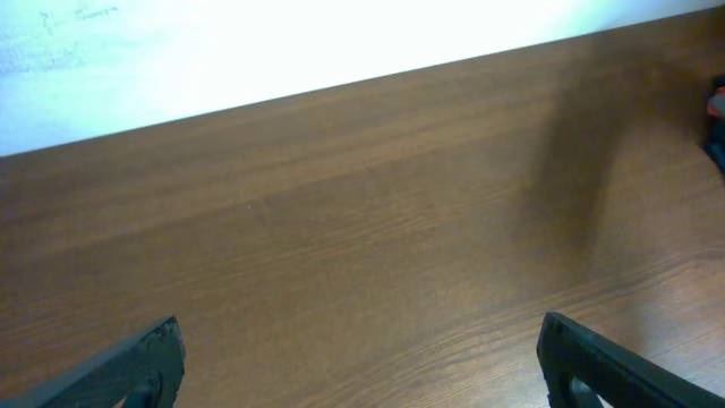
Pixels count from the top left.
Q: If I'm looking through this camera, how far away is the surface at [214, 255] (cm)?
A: 43.9 cm.
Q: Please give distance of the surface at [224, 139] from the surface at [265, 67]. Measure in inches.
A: 4.4 in.
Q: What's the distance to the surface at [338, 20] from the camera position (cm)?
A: 46.3 cm.
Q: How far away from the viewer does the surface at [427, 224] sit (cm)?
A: 48.2 cm.
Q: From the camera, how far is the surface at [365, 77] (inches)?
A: 22.6 in.
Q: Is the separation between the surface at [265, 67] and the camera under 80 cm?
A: Yes.
